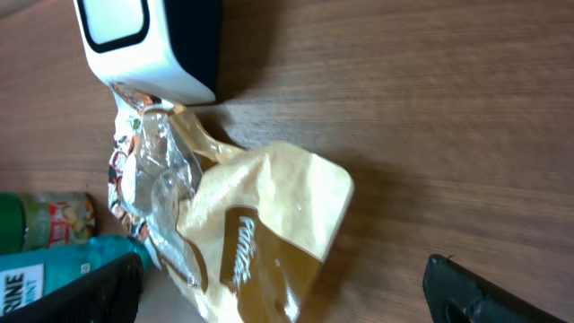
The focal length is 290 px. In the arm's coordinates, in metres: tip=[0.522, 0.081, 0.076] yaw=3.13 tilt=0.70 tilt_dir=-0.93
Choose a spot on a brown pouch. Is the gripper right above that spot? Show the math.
Brown pouch: at (260, 218)
Spot straight below the gripper: (331, 244)
Offset right in the picture ≈ -0.038 m
Offset up in the picture ≈ 0.011 m
Picture right, in the arm's axes = (cos(yaw), sin(yaw)) = (cos(3.13), sin(3.13)) = (-1.000, 0.012)
Picture up, in the arm's axes = (-sin(yaw), cos(yaw)) = (-0.012, -1.000)
Move = offset right × picture right + offset up × picture up = -0.038 × (-1.000, 0.012) + 0.011 × (-0.012, -1.000) = (0.038, -0.011) m
New position = tip + move = (0.522, 0.081) + (0.038, -0.011) = (0.560, 0.070) m
Length of the move = √(0.038² + (-0.011)²) = 0.040 m
Lined up (within 0.02 m)? 0.040 ≥ 0.02, so no
